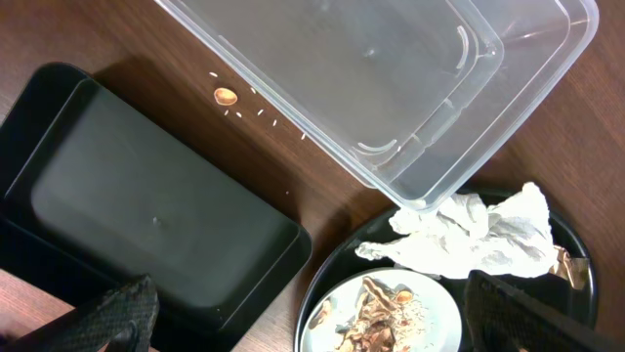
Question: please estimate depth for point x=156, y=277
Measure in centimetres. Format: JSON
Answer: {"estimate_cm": 33}

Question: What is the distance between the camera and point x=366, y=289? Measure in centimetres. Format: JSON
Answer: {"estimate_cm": 35}

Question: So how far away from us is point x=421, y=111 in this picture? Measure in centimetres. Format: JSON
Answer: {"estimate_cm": 32}

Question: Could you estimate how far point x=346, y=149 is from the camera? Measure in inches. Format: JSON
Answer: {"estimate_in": 12}

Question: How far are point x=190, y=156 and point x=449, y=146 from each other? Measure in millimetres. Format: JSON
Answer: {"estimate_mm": 239}

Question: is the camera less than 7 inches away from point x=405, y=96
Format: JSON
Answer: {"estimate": false}

